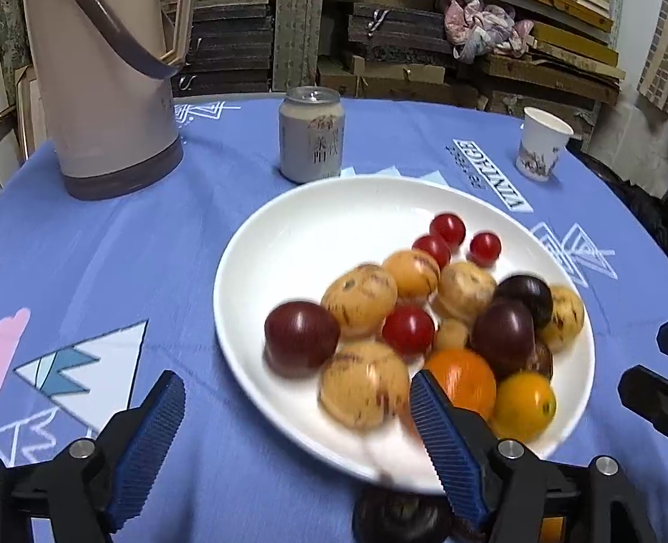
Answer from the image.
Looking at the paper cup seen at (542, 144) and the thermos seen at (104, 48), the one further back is the paper cup.
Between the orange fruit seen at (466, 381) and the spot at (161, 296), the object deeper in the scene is the spot at (161, 296).
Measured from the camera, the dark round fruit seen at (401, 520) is 13.6 centimetres away.
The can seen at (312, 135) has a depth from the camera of 32.4 centimetres.
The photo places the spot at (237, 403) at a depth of 19.2 centimetres.
